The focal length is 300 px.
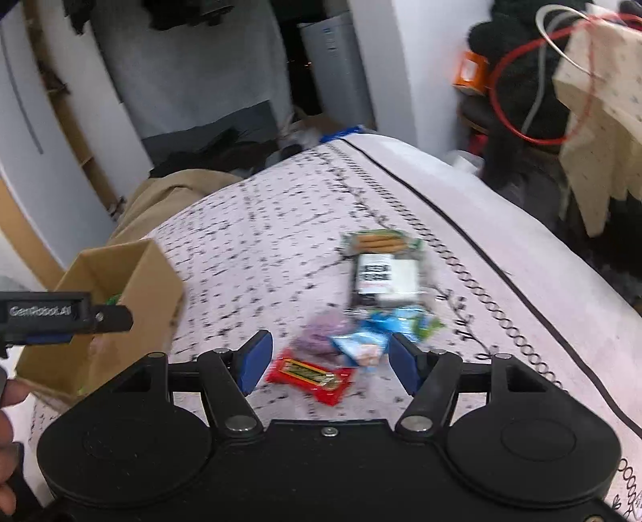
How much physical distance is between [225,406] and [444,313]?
22.1cm

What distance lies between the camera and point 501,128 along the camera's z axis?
1.812ft

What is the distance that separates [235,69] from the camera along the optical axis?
150.5cm

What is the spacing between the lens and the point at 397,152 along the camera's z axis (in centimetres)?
44.6

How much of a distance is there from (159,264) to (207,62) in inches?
68.78

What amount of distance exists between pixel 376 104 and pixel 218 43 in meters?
1.228

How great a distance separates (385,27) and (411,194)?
0.633 metres

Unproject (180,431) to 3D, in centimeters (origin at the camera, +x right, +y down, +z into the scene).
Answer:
(-3.1, 3.5, 4.9)

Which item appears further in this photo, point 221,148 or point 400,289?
point 221,148

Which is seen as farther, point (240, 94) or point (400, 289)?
point (240, 94)

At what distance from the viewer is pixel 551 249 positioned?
250 millimetres

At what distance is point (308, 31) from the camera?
3.795 ft

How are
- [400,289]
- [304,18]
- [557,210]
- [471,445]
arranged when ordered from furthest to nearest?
[304,18]
[557,210]
[400,289]
[471,445]

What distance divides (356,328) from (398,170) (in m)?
0.272

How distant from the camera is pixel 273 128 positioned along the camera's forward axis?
5.805 feet

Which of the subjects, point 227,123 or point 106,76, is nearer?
point 106,76

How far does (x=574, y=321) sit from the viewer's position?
7.55 inches

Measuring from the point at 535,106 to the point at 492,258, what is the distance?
1.533 ft

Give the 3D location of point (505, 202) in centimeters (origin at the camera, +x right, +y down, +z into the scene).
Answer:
(20.7, -7.3, 30.6)

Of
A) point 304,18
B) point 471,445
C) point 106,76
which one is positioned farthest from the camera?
point 304,18

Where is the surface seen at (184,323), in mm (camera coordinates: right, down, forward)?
(-172, 70, 317)

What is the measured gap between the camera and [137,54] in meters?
1.153

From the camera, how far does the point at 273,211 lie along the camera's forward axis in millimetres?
423
